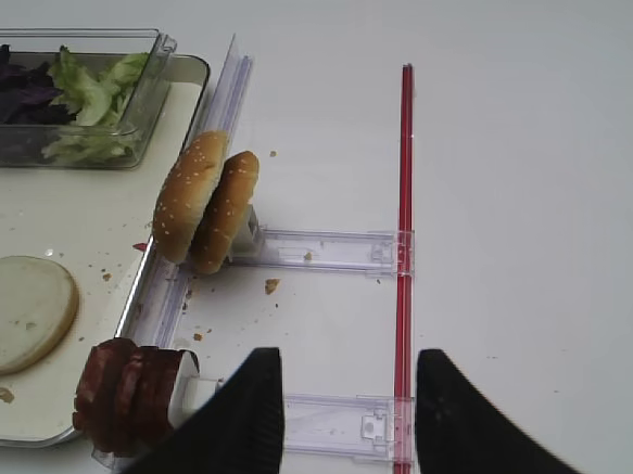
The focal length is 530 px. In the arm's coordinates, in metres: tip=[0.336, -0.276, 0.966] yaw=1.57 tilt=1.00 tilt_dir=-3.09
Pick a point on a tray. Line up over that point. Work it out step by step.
Tray: at (80, 219)
Going straight down, the gripper lands: below the picture
Offset right in the picture ≈ -0.229 m
Offset up in the picture ≈ 0.221 m
Picture right, in the arm's axes = (cos(yaw), sin(yaw)) = (cos(1.57), sin(1.57)) = (0.001, 1.000)
Picture up, in the arm's axes = (-sin(yaw), cos(yaw)) = (-1.000, 0.001)
Move = offset right × picture right + offset up × picture up = -0.229 × (0.001, 1.000) + 0.221 × (-1.000, 0.001) = (-0.221, -0.229) m
New position = tip + move = (0.336, -0.276) + (-0.221, -0.229) = (0.115, -0.505) m
Distance to move = √((-0.221)² + (-0.229)²) = 0.318 m
Lined up before moving (within 0.02 m)? 0.318 ≥ 0.02, so no
